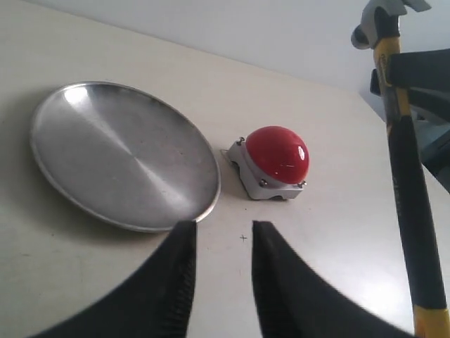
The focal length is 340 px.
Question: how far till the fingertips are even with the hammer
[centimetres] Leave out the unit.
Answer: 20.8

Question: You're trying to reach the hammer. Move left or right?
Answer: right

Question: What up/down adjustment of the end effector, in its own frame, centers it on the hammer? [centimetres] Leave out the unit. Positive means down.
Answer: -6.3

